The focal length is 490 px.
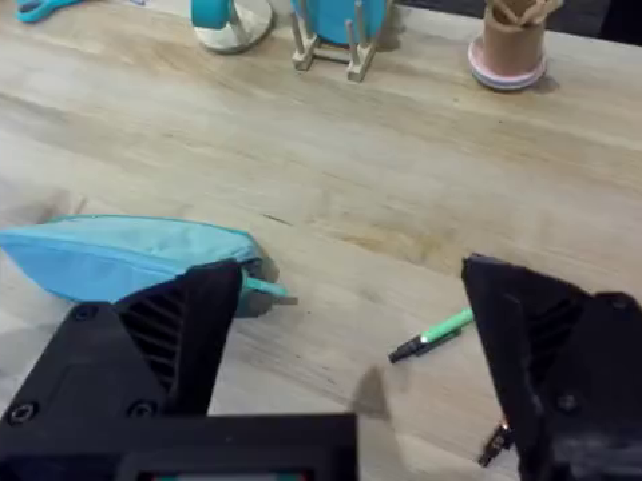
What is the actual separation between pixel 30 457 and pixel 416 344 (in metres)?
0.331

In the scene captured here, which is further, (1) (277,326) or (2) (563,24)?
(2) (563,24)

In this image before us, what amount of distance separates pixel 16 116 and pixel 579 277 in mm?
657

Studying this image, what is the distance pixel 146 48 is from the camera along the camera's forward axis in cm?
63.1

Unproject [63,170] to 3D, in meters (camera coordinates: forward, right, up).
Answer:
(0.567, -0.289, 0.079)

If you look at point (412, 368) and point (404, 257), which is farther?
point (404, 257)

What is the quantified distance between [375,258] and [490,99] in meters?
0.215

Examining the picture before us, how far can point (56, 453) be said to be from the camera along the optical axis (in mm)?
103

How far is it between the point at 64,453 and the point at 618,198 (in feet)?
1.536

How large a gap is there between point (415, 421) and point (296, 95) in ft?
1.198

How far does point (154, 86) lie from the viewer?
60.0cm

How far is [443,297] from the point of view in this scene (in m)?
0.423

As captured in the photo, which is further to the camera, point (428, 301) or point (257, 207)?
point (257, 207)

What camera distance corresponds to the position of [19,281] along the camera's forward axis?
513 millimetres

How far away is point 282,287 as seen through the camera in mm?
425

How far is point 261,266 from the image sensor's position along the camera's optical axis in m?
0.469

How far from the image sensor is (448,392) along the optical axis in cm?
39.0

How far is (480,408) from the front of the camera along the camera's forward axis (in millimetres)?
380

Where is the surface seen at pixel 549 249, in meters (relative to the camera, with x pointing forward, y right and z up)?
(0.423, 0.202, -0.008)

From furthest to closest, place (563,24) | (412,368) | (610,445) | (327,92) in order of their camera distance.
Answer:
(563,24)
(327,92)
(412,368)
(610,445)

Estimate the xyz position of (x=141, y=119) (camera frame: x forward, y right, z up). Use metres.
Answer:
(0.579, -0.208, 0.141)

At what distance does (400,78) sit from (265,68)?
161 millimetres

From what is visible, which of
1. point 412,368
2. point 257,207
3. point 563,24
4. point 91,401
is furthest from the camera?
point 563,24
